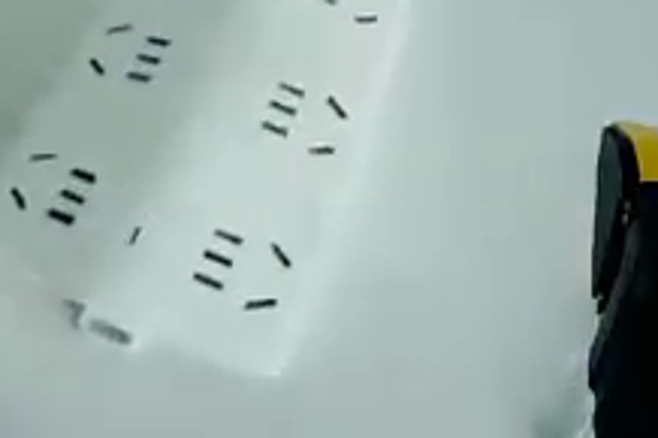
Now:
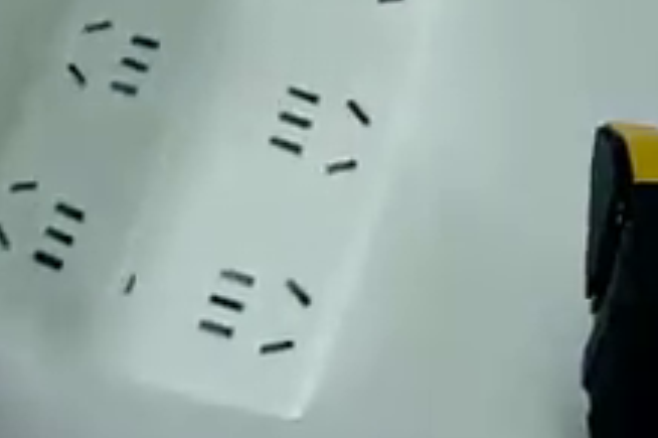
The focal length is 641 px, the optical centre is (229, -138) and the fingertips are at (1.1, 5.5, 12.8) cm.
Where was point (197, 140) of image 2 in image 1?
[199, 121]
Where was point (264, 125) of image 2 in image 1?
[256, 111]
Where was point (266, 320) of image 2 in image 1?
[252, 277]
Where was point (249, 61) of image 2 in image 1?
[244, 61]
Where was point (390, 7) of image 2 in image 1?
[366, 26]
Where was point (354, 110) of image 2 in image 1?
[333, 105]
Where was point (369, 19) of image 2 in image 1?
[347, 35]
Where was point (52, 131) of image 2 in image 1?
[77, 109]
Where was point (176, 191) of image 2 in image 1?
[180, 161]
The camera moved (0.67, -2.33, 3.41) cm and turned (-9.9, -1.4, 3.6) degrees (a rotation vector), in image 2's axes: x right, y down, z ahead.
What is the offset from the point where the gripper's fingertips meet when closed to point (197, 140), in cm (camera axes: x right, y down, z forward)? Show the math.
Same point in image 1: (199, 121)
Lens distortion: large, but it mostly cancels out here
Without the rotation = (199, 121) rotated by (9.9, 1.4, -3.6) degrees = (228, 0)
Parallax in y = 0 - 140 = -140 px
Pixels from centre = 0 - (-138) = 138 px
Depth = (focal length × move down - pixels from centre × move ahead) / parallax = (641 × (-2.33) - 138 × 3.41) / (-140) = (-1493.53 - 470.58) / (-140) = -1964.11 / (-140) = 14.0 cm
Right of the camera ≈ -0.7 cm
Down from the camera ≈ 6.5 cm
From the fingertips = (right, down, depth) - fingertips = (-0.7, 6.5, 14.0) - (1.1, 5.5, 12.8) = (-1.8, 1.0, 1.2) cm
Would closing now pinch that exact spot? maybe
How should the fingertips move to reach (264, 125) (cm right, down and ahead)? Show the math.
Same point in image 1: (256, 111)
Lens distortion: large, but it mostly cancels out here
Without the rotation = (256, 111) rotated by (9.9, 1.4, -3.6) degrees = (281, -12)
Parallax in y = -12 - 125 = -137 px
Pixels from centre = -12 - (-138) = 126 px
Depth = (focal length × move down - pixels from centre × move ahead) / parallax = (641 × (-2.33) - 126 × 3.41) / (-137) = (-1493.53 - 429.66) / (-137) = -1923.19 / (-137) = 14.0 cm
Right of the camera ≈ 0.8 cm
Down from the camera ≈ 6.1 cm
From the fingertips = (right, down, depth) - fingertips = (0.8, 6.1, 14.0) - (1.1, 5.5, 12.8) = (-0.3, 0.6, 1.2) cm
Would closing now pinch that exact spot? maybe
